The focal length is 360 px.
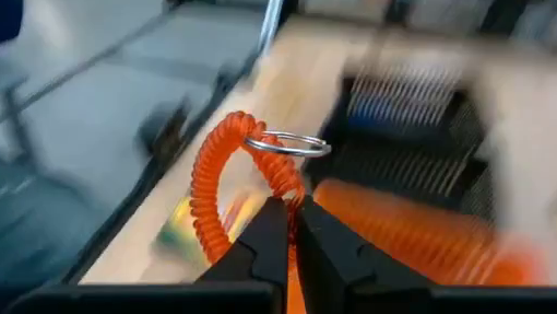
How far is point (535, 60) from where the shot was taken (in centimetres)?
59.7

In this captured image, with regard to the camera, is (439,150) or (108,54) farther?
(108,54)

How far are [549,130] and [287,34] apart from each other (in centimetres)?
42.7

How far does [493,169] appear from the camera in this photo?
0.32 metres

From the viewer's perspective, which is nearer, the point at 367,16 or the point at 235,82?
the point at 235,82

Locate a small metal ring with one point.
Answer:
(286,146)

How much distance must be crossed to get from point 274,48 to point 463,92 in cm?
31.3

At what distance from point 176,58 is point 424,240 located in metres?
2.21

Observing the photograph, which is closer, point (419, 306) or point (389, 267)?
point (419, 306)

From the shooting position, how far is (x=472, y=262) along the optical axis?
263 mm

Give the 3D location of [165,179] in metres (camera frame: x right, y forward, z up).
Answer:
(-0.121, 0.367, -0.024)

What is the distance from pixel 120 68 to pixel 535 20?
2.13 meters

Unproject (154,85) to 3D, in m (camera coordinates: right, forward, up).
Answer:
(-0.725, 2.001, 0.414)

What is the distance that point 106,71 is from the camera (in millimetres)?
2122

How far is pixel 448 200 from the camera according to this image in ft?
1.16

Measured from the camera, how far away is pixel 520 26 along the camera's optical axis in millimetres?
608

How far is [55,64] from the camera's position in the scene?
218.2 cm

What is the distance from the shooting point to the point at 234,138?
4.42 inches
